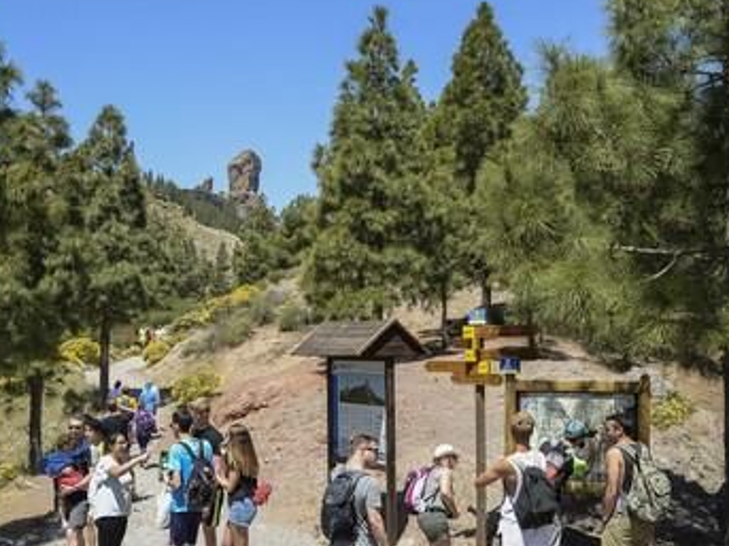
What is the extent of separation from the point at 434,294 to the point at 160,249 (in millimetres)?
8827

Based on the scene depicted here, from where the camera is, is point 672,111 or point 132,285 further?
point 132,285

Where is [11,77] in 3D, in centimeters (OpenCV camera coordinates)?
(-439, -243, 1185)

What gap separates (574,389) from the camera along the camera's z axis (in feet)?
31.3

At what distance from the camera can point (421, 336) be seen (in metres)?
31.3

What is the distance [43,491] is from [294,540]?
25.7 feet

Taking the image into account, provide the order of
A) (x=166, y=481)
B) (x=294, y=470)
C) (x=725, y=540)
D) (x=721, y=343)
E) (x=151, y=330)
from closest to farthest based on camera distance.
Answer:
(x=721, y=343)
(x=166, y=481)
(x=725, y=540)
(x=294, y=470)
(x=151, y=330)

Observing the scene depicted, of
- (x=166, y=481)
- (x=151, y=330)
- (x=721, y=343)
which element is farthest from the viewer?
(x=151, y=330)

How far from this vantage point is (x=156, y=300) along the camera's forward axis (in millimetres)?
27779

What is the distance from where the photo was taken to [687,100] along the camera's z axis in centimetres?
736

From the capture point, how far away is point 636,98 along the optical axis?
7357 millimetres

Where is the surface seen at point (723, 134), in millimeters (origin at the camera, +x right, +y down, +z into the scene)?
(2671, -1026, 7289)

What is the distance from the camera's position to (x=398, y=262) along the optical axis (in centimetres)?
2492

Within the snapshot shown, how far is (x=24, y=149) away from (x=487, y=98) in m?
18.4

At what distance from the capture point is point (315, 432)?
18.0 meters

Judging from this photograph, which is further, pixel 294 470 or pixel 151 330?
pixel 151 330

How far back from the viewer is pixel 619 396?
9265 millimetres

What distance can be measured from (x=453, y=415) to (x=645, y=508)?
1196 centimetres

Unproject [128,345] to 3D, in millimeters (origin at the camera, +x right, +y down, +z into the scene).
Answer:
(-11756, 3603, 47368)

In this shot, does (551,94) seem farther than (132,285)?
No

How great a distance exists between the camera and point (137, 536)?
1228 centimetres

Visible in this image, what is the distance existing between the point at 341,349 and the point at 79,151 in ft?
63.2

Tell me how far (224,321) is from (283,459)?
22.1m
